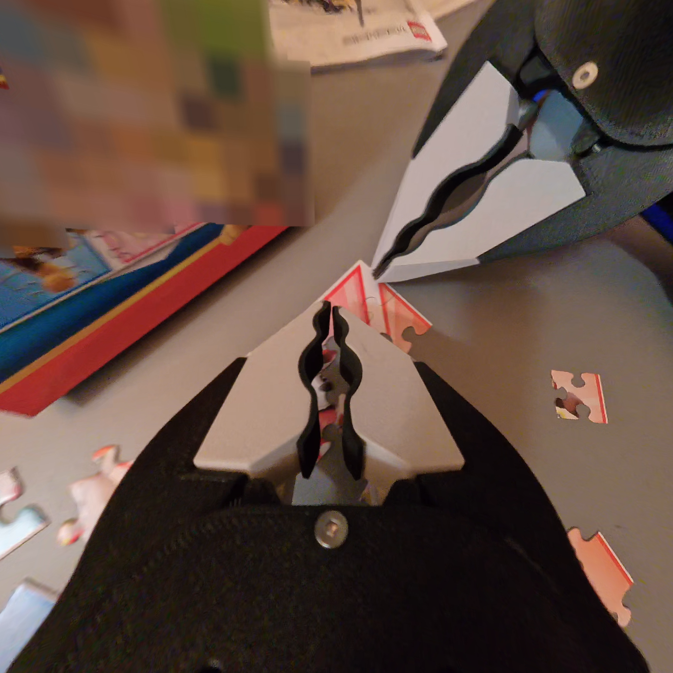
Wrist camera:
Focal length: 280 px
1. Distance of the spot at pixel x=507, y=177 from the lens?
11.1 cm
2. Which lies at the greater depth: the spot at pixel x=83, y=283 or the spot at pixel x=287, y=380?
The spot at pixel x=83, y=283
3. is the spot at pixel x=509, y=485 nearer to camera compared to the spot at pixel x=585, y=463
Yes
